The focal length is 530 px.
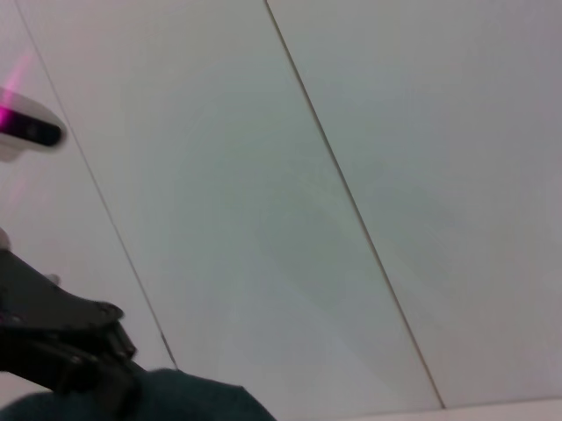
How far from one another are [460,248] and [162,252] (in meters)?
0.38

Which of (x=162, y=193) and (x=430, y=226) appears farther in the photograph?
(x=162, y=193)

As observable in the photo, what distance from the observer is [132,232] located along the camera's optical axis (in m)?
0.70

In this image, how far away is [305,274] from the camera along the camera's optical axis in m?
0.54

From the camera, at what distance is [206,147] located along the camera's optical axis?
1.892 feet

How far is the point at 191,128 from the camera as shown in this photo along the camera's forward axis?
1.912 feet

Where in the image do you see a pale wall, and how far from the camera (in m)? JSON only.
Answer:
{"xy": [351, 175], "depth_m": 0.477}

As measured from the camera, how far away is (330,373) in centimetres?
54.7

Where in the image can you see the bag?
(189, 399)

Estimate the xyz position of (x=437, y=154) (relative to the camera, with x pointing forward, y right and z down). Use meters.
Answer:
(0.425, 0.120, -0.046)

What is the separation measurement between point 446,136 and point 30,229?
697 millimetres

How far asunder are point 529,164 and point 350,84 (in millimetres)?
158

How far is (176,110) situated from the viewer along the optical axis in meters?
0.59

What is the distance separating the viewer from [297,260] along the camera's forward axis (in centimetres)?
53.8

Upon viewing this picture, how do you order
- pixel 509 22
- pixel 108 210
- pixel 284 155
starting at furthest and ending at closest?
1. pixel 108 210
2. pixel 284 155
3. pixel 509 22

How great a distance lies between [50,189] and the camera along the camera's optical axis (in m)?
0.79

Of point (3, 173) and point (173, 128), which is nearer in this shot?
point (173, 128)

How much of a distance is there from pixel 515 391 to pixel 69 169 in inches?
24.34

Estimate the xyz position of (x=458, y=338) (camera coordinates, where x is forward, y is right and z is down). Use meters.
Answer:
(0.450, 0.145, 0.106)
